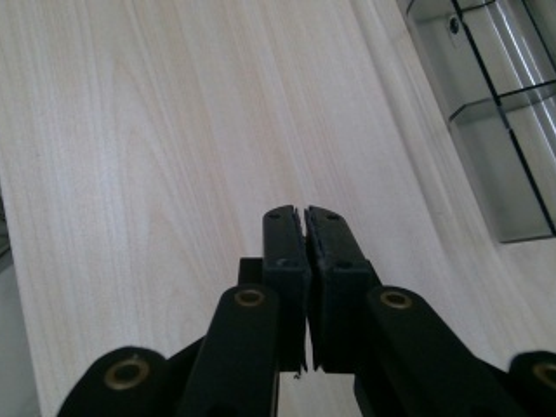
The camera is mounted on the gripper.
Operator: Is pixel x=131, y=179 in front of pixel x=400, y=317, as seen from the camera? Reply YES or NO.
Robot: NO
